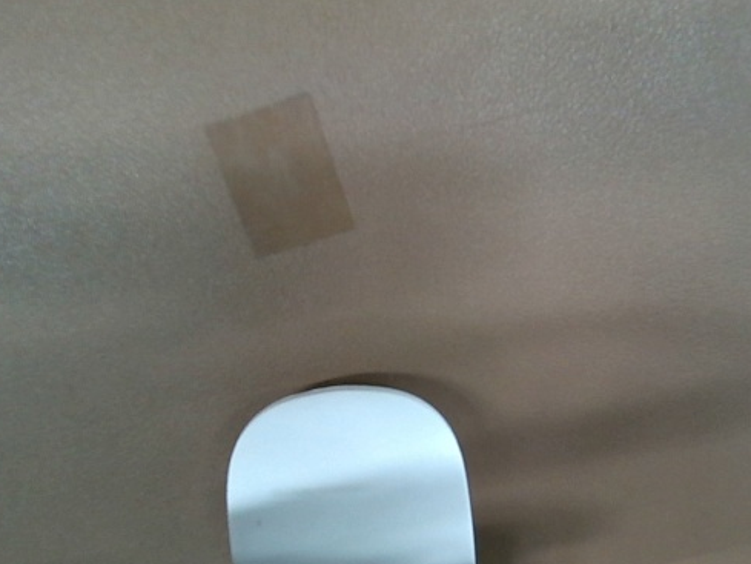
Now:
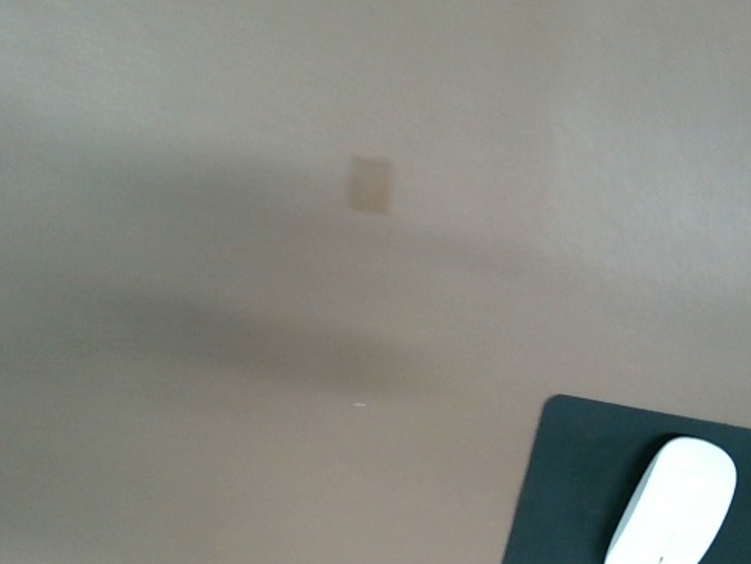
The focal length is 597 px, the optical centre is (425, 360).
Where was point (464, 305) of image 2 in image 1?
[624, 360]
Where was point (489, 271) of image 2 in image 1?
[655, 263]
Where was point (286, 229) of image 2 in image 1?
[163, 369]
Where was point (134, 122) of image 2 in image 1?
out of view
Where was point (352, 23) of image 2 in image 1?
out of view
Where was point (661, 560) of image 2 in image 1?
out of view
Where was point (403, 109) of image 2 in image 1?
out of view
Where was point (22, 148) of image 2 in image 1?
out of view
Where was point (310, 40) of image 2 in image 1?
out of view
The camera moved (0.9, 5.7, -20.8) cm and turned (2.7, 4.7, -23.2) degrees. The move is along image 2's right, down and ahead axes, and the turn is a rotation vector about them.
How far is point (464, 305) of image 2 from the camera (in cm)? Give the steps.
Match in image 1: (624, 360)
Lens distortion: small
Corrected for the turn = (624, 360) rotated by (-2.7, -4.7, 23.2) degrees = (552, 454)
Disparity in y = 454 - 305 = 149 px
Pixels from centre = 454 - 360 = 94 px
Depth = (focal length × move down - pixels from centre × move ahead) / disparity = (597 × 5.7 - 94 × (-20.8)) / 149 = (3402.9 - (-1955.2)) / 149 = 5358.1 / 149 = 36.0 cm
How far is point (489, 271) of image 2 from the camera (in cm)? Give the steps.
Match in image 1: (655, 263)
Lens distortion: small
Corrected for the turn = (655, 263) rotated by (-2.7, -4.7, 23.2) degrees = (614, 379)
Disparity in x = 614 - 489 = 125 px
Pixels from centre = 614 - 425 = 189 px
Depth = (focal length × move right - pixels from centre × move ahead) / disparity = (597 × 0.9 - 189 × (-20.8)) / 125 = (537.3 - (-3931.2)) / 125 = 4468.5 / 125 = 35.7 cm
